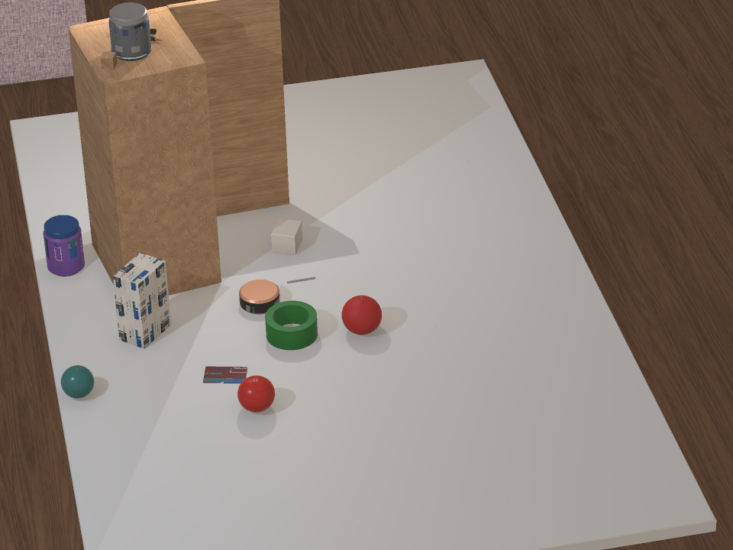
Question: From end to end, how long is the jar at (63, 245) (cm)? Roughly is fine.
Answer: It comes to about 13 cm.

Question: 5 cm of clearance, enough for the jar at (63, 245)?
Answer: no

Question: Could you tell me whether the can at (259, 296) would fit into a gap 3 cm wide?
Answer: no

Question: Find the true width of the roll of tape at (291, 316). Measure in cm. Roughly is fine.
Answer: It's about 10 cm across.

